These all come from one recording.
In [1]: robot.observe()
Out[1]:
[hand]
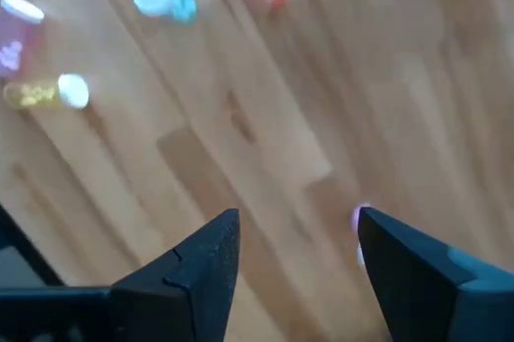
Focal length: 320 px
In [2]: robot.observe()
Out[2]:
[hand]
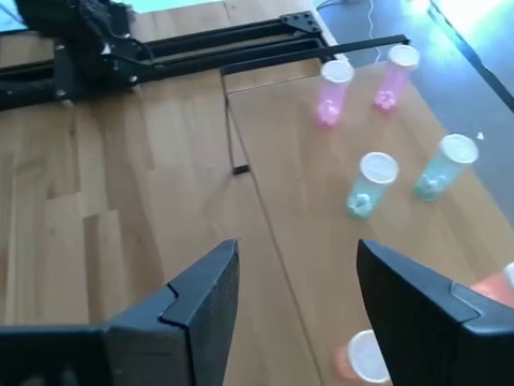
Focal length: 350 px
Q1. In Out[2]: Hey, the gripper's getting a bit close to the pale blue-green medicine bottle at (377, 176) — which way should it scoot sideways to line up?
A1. right

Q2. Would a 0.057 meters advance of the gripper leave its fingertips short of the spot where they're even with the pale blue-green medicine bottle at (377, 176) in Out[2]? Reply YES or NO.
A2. YES

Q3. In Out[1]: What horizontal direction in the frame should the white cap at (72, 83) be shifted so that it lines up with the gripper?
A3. right

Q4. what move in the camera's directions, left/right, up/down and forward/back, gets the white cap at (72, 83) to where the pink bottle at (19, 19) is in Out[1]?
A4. 0.037 meters to the left, 0.051 meters up and 0.013 meters back

